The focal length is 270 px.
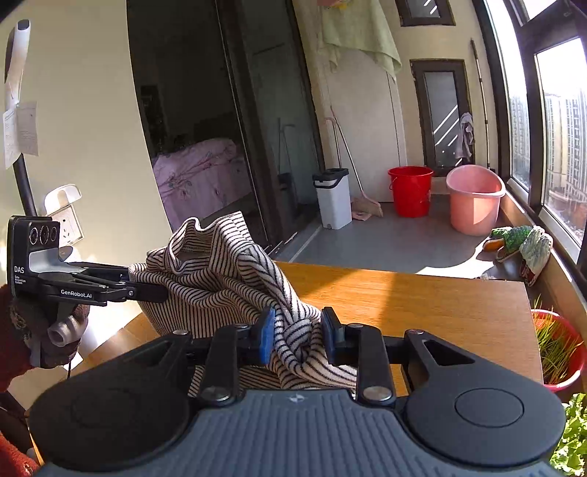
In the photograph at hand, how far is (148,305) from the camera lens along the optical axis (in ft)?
0.745

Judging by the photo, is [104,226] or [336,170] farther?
[336,170]

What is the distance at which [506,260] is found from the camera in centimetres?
113.0

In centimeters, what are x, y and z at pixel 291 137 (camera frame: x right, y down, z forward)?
(-5.5, -91.2, 208.8)

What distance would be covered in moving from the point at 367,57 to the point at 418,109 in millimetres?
568

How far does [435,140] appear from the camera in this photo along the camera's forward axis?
73.62 inches

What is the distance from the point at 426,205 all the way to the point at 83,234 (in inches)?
78.99

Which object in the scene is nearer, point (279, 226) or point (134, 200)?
point (134, 200)

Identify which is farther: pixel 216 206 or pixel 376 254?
pixel 216 206

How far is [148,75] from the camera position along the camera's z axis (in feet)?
4.045

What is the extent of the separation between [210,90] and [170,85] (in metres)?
0.277

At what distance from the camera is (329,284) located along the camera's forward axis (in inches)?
16.18

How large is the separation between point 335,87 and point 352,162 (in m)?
0.658

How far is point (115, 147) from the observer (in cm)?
64.6

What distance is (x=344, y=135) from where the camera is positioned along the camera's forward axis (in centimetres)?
207.6

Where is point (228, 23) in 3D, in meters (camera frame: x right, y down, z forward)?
(-0.400, -1.304, 1.136)

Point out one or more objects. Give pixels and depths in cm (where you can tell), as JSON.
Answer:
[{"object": "table", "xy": [422, 305], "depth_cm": 32.3}, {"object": "plant", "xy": [558, 349]}]

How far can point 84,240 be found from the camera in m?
0.592
